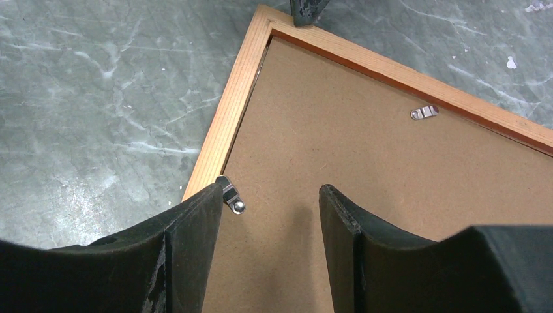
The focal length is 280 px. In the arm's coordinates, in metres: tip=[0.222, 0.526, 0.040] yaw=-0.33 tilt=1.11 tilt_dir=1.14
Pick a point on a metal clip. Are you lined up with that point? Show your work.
Metal clip: pixel (233, 197)
Where the gripper would land, going straight down: (266, 193)
Error right in the image ≈ -0.018 m
Error up in the image ≈ -0.003 m
Image right, in the arm's axes = (cos(yaw), sin(yaw)) = (cos(-0.33), sin(-0.33)) = (0.946, -0.324)
Image up, in the arm's axes = (-sin(yaw), cos(yaw)) = (0.324, 0.946)
Move = error right × image right + error up × image up = -0.018 × (0.946, -0.324) + (-0.003) × (0.324, 0.946) = (-0.018, 0.003) m
Goal = tip + move = (0.222, 0.526) + (-0.018, 0.003) = (0.204, 0.529) m
Length of the move = √((-0.018)² + 0.003²) = 0.018 m
Lined up (within 0.02 m)? 0.018 < 0.02, so yes
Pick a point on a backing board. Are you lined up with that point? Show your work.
Backing board: pixel (338, 143)
Where the gripper would land, going straight down: (266, 193)
Error right in the image ≈ 0.047 m
Error up in the image ≈ 0.033 m
Image right, in the arm's axes = (cos(yaw), sin(yaw)) = (cos(-0.33), sin(-0.33)) = (0.946, -0.324)
Image up, in the arm's axes = (-sin(yaw), cos(yaw)) = (0.324, 0.946)
Move = error right × image right + error up × image up = 0.047 × (0.946, -0.324) + 0.033 × (0.324, 0.946) = (0.055, 0.016) m
Goal = tip + move = (0.222, 0.526) + (0.055, 0.016) = (0.277, 0.542) m
Length of the move = √(0.055² + 0.016²) = 0.057 m
Lined up (within 0.02 m)? 0.057 ≥ 0.02, so no
